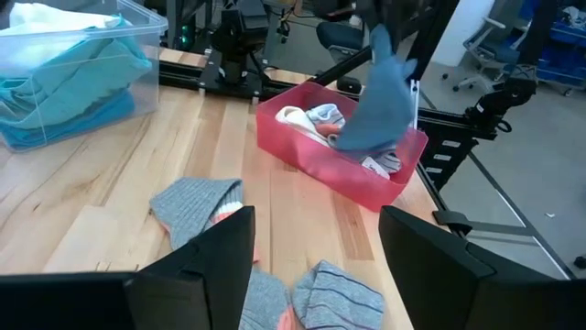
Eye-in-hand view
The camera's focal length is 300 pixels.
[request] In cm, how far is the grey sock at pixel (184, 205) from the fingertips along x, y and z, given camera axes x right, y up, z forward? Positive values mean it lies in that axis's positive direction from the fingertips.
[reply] (-14.0, -2.5, 23.8)
